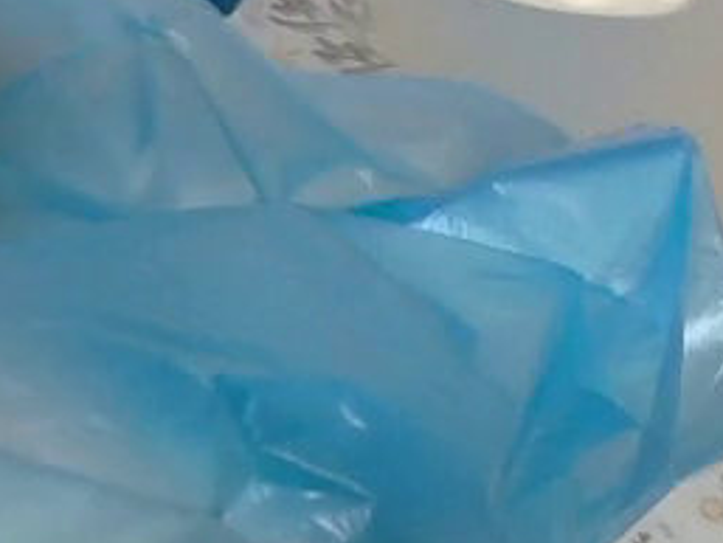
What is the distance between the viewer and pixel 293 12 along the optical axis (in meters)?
0.519

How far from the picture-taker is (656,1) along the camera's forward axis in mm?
244

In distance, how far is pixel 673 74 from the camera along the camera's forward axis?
0.898ft

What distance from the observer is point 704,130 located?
12.09 inches

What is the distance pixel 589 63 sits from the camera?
273 millimetres
